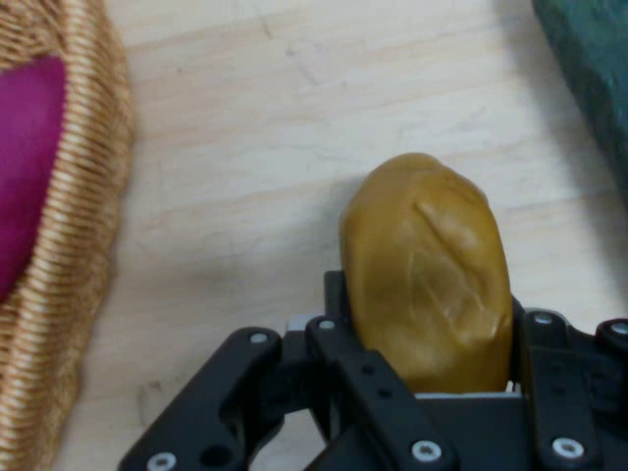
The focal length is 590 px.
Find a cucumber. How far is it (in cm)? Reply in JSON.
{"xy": [591, 68], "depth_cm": 19.9}
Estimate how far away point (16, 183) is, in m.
0.210
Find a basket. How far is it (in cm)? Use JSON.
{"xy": [94, 195], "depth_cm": 20.2}
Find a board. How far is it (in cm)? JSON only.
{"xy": [255, 147], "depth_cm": 24.9}
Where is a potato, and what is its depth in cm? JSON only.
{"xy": [428, 285], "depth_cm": 15.1}
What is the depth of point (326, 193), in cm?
24.2
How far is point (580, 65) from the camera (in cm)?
20.4
